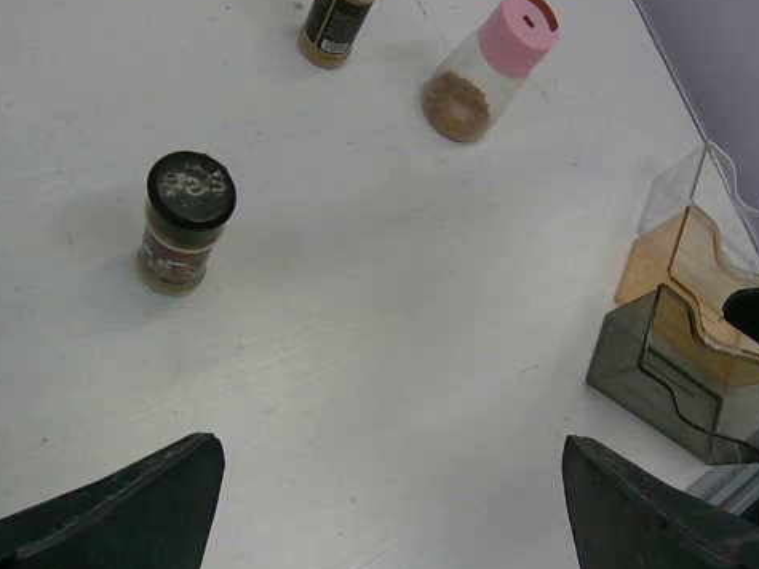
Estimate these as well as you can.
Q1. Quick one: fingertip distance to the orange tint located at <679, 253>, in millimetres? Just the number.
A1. 446

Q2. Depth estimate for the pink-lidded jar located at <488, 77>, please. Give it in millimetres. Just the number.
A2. 450

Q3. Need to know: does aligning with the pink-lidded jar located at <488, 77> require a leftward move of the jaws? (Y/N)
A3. N.

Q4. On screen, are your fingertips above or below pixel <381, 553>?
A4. Above.

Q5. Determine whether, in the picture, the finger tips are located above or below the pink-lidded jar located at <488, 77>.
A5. Below.

